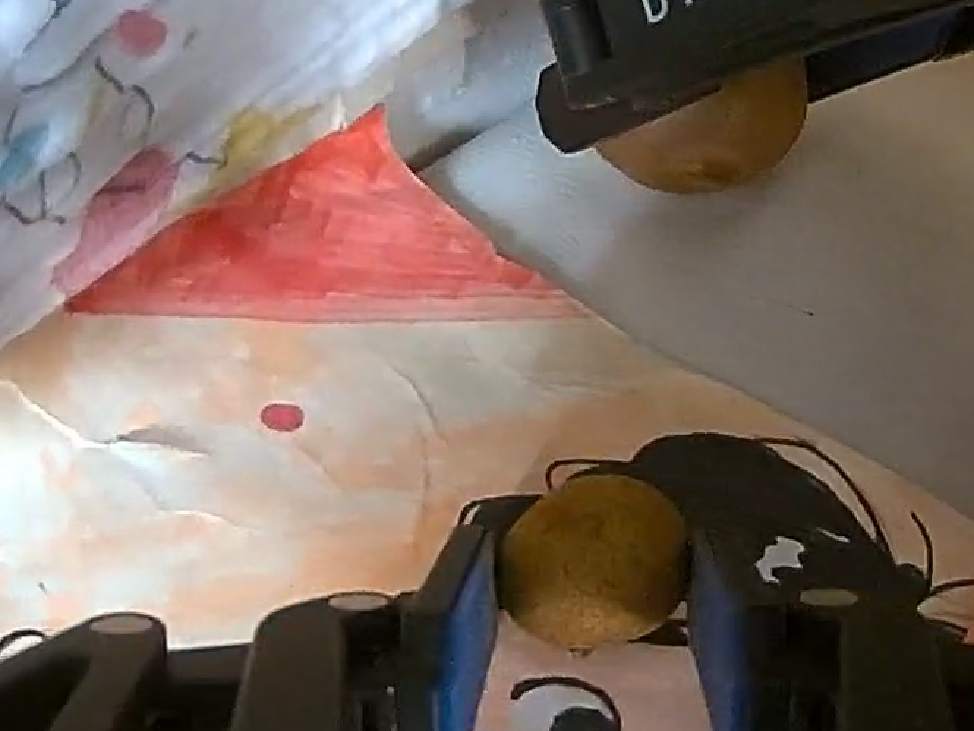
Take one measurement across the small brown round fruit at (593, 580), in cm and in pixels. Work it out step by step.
Physical size ≈ 2.4 cm
Edges: (593, 472), (593, 648)
Size in pixels = 648 - 472 = 176 px
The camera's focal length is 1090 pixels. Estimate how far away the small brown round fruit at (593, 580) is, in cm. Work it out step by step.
Depth = focal length * physical size / size in pixels = 1090 * 2.4 / 176 = 14.9 cm
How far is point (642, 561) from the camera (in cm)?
14.1
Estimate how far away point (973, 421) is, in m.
0.20
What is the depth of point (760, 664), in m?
0.10
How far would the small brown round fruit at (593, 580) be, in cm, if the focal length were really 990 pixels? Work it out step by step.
Depth = focal length * physical size / size in pixels = 990 * 2.4 / 176 = 13.5 cm
